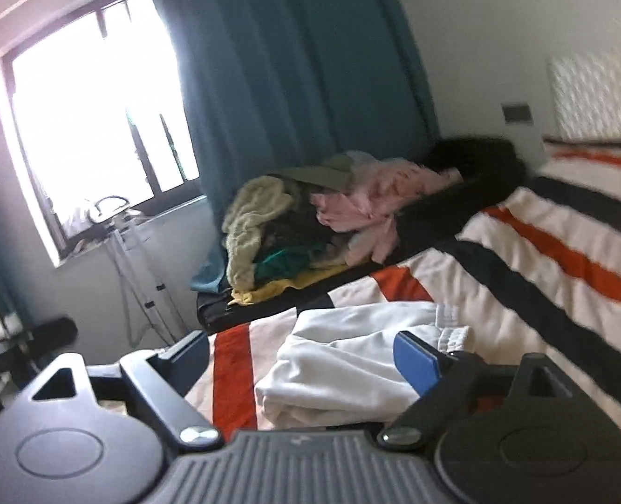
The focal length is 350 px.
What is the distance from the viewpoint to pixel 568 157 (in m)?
0.836

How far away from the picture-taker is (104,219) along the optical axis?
144.3cm

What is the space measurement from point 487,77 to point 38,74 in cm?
264.1

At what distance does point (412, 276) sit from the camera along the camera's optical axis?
0.780 meters

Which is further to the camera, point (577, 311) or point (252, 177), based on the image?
point (252, 177)

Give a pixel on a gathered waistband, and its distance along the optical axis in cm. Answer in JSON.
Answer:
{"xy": [456, 339], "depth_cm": 43.7}

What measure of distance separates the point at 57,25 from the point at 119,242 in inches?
63.72

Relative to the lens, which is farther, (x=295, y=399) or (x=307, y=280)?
(x=307, y=280)

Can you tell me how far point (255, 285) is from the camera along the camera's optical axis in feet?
4.887

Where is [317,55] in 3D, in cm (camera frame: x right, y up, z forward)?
(4.1, 108.5, 169.9)

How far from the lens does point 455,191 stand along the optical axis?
128.6cm

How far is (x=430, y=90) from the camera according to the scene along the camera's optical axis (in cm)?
183.6

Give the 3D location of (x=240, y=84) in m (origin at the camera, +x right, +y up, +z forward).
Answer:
(-0.362, 0.886, 1.651)

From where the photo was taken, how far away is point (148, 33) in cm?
162.5

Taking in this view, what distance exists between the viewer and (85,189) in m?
1.777

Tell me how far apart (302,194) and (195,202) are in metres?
0.617

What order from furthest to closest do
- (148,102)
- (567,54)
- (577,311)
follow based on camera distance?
1. (148,102)
2. (567,54)
3. (577,311)

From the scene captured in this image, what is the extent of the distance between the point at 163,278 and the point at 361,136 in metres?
1.376
